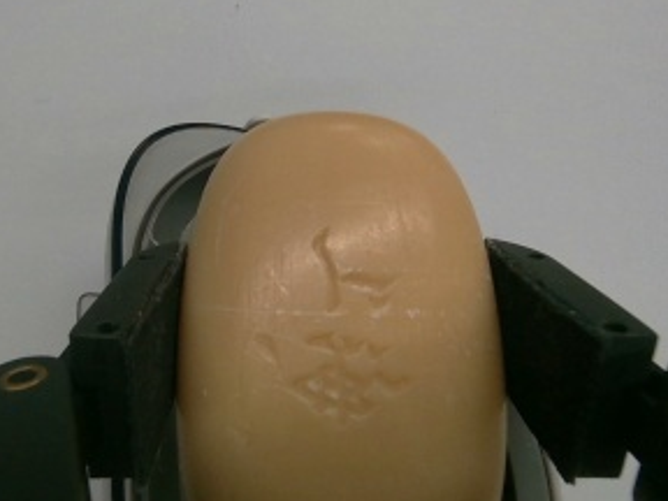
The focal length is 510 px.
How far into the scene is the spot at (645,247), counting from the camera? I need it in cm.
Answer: 20.2
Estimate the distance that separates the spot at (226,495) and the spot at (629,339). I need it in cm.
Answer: 6.1
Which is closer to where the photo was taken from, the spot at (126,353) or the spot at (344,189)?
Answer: spot at (126,353)
